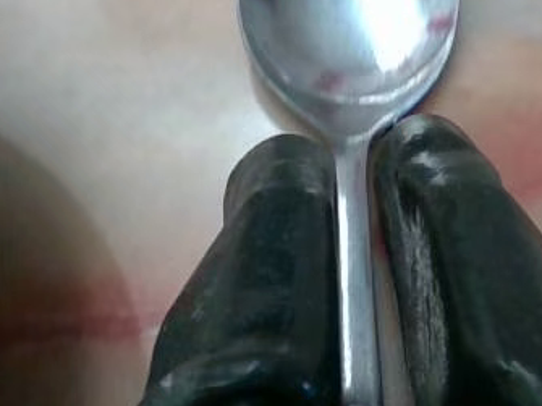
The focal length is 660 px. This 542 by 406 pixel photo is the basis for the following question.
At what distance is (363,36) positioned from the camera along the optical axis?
0.114m

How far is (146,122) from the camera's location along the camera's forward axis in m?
0.118

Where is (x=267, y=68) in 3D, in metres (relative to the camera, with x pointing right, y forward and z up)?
(0.000, 0.115, 0.023)

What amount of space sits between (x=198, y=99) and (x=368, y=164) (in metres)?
0.035

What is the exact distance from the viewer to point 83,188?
113 mm

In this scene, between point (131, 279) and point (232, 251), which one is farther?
point (131, 279)

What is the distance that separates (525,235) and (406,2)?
2.52 inches

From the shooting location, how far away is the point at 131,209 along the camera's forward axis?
0.110m

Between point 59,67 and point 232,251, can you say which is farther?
point 59,67

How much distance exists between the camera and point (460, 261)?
62 millimetres

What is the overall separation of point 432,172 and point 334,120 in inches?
1.35

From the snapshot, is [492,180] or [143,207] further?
[143,207]

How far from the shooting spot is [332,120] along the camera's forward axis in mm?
109

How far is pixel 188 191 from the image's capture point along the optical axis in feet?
0.361

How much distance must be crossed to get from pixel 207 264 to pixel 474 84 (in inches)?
2.62

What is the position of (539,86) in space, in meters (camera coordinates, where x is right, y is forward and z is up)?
(0.048, 0.113, 0.021)

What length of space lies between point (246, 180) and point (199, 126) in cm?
3.3

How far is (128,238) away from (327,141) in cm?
3.6

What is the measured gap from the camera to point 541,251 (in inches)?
2.56

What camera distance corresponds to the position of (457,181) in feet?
0.240

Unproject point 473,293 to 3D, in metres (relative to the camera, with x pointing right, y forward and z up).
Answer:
(0.019, 0.059, -0.008)
